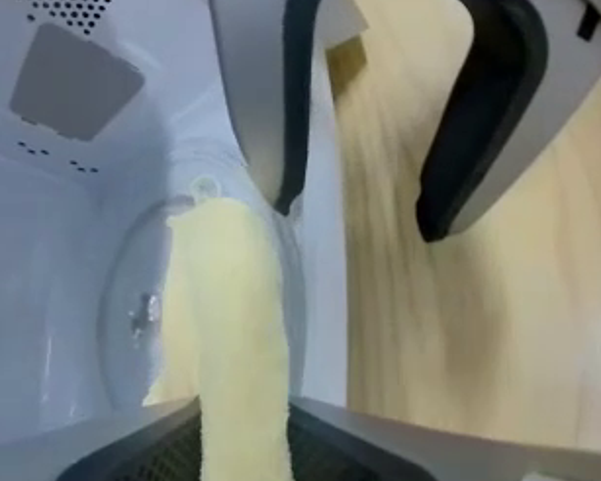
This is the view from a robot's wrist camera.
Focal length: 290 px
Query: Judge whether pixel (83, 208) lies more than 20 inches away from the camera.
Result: No.
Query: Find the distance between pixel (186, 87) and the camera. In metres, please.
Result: Looks like 0.163 metres.
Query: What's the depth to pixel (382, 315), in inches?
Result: The camera is 5.8 inches from pixel (382, 315).
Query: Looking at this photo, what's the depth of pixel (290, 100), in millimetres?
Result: Maybe 75 millimetres.
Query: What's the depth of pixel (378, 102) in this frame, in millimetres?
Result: Its depth is about 180 millimetres.
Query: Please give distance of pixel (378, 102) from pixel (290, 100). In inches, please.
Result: Around 5.0 inches, point to point.
